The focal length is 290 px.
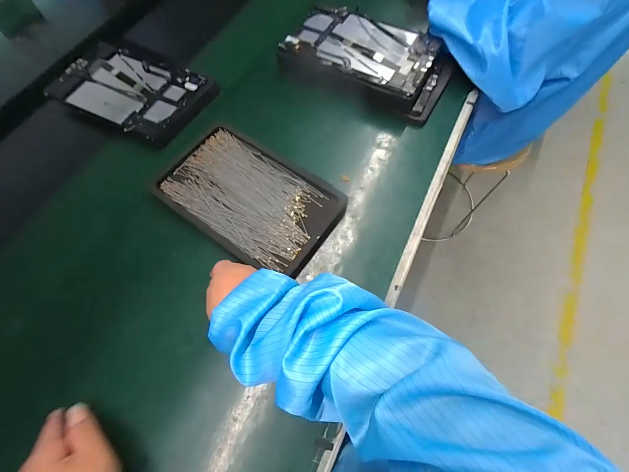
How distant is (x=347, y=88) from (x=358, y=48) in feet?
0.237

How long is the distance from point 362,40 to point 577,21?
30.8 centimetres

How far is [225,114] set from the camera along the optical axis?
1.847 ft

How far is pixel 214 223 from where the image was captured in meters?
0.386

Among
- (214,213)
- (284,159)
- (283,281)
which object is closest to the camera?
(283,281)

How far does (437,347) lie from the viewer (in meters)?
0.187

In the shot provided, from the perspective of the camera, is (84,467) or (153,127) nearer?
(84,467)

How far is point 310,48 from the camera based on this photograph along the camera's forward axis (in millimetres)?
478

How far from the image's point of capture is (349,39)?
0.487 metres

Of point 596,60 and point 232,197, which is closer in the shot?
point 232,197

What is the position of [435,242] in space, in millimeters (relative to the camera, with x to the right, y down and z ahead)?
(471, 25, 1125)

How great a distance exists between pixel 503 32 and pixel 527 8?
0.036 meters

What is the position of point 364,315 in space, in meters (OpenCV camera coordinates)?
(0.038, 0.060, 0.217)

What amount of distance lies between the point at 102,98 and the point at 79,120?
0.051 meters

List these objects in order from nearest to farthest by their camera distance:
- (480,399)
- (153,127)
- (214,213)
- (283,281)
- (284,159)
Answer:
(480,399) → (283,281) → (214,213) → (153,127) → (284,159)

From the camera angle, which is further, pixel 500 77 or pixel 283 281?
pixel 500 77

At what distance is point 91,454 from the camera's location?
27.1 centimetres

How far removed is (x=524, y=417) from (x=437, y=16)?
55.8 centimetres

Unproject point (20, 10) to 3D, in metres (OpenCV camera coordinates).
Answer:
(-0.749, -0.574, 0.735)

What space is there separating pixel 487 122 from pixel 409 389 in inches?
25.03

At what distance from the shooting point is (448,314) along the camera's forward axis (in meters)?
1.066

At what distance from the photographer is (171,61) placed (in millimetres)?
513

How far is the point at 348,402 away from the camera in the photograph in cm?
20.0
